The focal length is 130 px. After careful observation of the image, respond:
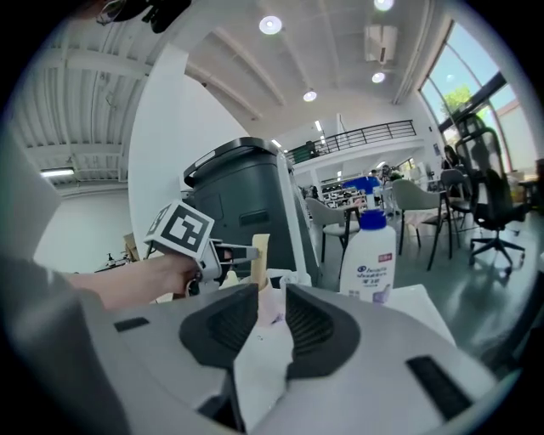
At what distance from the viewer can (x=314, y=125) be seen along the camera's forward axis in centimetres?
470.7

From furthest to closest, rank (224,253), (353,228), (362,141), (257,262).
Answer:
(362,141), (353,228), (257,262), (224,253)

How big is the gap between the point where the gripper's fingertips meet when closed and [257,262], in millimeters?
185

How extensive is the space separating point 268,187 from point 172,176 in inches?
19.65

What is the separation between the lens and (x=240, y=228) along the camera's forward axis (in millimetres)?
523

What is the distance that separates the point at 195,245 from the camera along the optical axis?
0.500ft

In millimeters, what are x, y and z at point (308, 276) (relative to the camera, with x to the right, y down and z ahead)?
(61, 99, 205)

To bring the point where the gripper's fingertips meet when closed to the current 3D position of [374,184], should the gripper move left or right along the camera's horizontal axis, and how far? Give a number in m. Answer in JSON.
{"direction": "right", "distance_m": 0.136}

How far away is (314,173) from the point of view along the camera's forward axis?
515.4cm

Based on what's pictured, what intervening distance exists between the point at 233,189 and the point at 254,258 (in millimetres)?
363

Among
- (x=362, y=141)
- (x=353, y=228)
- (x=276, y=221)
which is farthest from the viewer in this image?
(x=362, y=141)

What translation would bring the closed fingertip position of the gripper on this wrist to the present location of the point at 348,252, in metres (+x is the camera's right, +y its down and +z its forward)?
(0.118, -0.003, 0.063)

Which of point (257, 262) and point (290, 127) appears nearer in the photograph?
point (257, 262)

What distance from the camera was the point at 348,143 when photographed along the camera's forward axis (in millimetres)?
4310

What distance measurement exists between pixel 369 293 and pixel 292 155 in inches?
242.66

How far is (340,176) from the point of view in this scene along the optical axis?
209.24 inches

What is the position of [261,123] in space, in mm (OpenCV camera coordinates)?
(-560, -4435, 5169)

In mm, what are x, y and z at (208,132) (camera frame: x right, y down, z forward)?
(-1006, -1349, 1651)

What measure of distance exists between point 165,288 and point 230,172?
0.489 m

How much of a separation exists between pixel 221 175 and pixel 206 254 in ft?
1.532

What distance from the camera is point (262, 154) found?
1.624 ft

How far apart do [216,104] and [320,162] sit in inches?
170.82

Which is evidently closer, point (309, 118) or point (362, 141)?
point (362, 141)

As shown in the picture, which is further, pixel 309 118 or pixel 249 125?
pixel 249 125

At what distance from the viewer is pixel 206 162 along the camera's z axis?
48.8cm

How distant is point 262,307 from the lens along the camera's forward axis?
0.734 feet

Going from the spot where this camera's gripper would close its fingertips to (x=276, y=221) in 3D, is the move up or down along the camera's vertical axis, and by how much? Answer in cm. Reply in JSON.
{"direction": "up", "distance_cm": 4.3}
